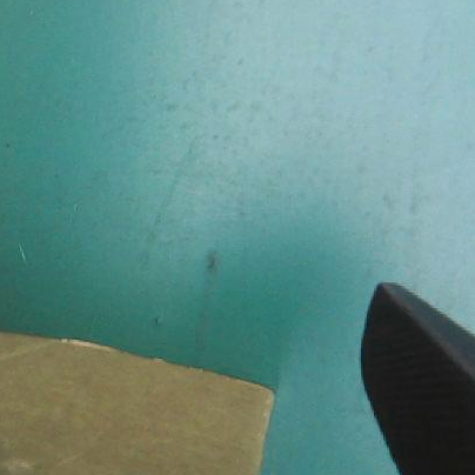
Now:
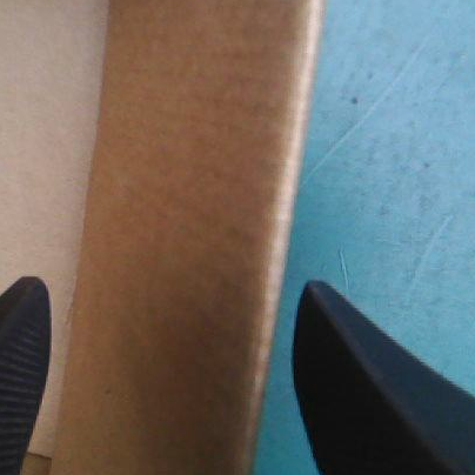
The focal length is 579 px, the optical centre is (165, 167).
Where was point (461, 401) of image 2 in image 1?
on the gripper
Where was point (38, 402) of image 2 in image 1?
on the gripper
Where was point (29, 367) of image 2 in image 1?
on the gripper
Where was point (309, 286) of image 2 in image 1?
on the gripper
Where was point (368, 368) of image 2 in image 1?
on the gripper
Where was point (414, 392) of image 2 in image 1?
on the gripper
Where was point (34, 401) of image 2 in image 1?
on the gripper
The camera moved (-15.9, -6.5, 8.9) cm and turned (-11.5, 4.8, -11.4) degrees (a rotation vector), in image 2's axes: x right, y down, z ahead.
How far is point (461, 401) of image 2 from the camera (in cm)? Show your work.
In image 1: it moves with the camera, so can't triangulate
Depth by eye ≈ 7.8 cm
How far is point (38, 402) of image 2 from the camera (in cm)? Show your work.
In image 1: it moves with the camera, so can't triangulate
Depth by eye ≈ 11.5 cm
